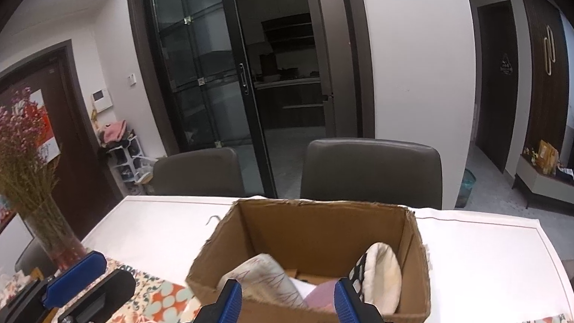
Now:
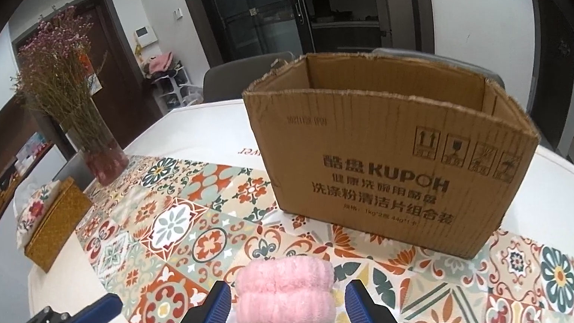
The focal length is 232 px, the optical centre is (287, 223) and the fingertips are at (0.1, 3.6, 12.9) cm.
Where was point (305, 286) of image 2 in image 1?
out of view
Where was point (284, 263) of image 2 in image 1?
out of view
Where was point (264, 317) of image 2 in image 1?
out of view
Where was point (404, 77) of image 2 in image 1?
[327, 217]
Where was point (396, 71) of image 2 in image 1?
[319, 214]
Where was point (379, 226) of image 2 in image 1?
out of view
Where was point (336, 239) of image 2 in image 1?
out of view
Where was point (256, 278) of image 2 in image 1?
out of view
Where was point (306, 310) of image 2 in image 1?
out of view
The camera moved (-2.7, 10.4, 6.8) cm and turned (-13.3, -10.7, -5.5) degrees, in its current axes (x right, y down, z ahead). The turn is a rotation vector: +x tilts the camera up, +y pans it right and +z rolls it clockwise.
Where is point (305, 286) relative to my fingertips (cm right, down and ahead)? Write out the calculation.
In image 1: out of view, so can't triangulate
Depth ≈ 15.4 cm
Right of the camera = (x - centre x) × depth / focal length = (305 - 287) × 15.4 / 232 = 1.2 cm
Down from the camera = (y - centre y) × depth / focal length = (286 - 223) × 15.4 / 232 = 4.2 cm
From the fingertips = (right, down, depth) - fingertips = (1.2, 4.2, 15.4) - (0.1, 3.6, 12.9) = (1.1, 0.6, 2.5) cm
Is that point where the fingertips would close? no
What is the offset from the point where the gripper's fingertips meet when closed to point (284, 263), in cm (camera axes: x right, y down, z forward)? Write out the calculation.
In image 1: out of view, so can't triangulate
Depth ≈ 15.8 cm
Right of the camera = (x - centre x) × depth / focal length = (284 - 287) × 15.8 / 232 = -0.2 cm
Down from the camera = (y - centre y) × depth / focal length = (263 - 223) × 15.8 / 232 = 2.7 cm
From the fingertips = (right, down, depth) - fingertips = (-0.2, 2.7, 15.8) - (0.1, 3.6, 12.9) = (-0.3, -0.9, 2.9) cm
Is that point where the fingertips would close? no
